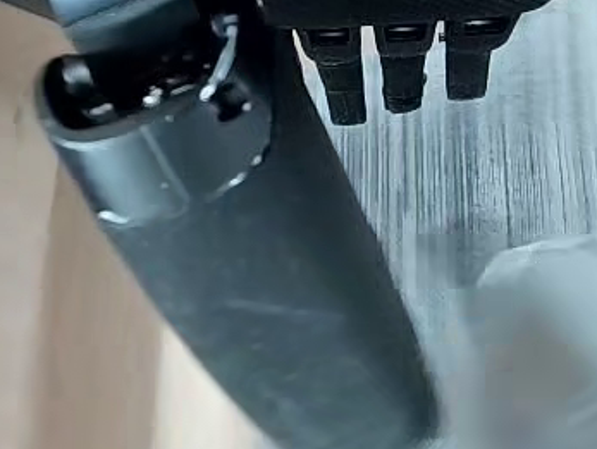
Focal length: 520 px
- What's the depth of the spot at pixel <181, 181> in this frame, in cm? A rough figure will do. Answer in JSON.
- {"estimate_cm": 6}
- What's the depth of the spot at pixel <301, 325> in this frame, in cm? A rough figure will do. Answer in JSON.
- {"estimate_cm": 8}
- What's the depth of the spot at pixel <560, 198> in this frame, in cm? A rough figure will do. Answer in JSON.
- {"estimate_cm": 54}
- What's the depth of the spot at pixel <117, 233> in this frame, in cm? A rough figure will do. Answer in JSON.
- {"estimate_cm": 7}
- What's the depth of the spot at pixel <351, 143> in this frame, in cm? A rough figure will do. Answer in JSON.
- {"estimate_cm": 65}
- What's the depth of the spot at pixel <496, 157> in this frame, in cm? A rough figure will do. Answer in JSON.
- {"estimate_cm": 57}
